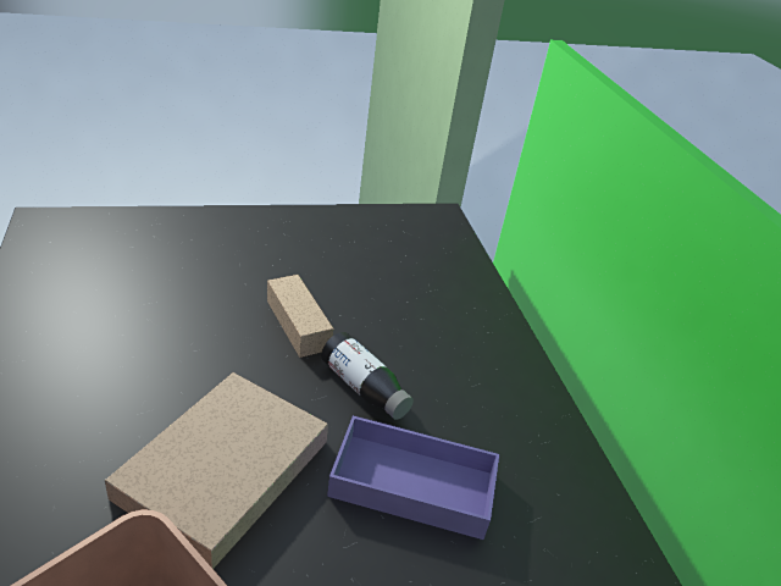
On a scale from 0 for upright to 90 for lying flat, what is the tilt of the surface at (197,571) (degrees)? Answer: 1
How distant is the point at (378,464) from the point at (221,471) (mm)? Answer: 160
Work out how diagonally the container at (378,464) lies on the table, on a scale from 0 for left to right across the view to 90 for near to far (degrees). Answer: 13
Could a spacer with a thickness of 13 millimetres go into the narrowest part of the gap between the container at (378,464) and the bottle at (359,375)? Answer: yes
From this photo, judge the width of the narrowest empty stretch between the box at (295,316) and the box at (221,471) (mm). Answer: 88
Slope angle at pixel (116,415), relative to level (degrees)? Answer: 0
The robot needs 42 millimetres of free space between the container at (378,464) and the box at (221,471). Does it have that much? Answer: no
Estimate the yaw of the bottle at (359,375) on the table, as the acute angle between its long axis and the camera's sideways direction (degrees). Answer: 48
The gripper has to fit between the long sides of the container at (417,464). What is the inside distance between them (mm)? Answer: 76
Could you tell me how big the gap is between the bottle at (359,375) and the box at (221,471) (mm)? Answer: 64
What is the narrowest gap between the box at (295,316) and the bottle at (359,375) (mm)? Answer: 17
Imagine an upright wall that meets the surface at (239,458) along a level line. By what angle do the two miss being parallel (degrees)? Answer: 90
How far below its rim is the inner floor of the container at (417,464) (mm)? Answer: 28
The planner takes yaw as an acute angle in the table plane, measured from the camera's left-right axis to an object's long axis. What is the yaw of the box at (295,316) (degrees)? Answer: 62
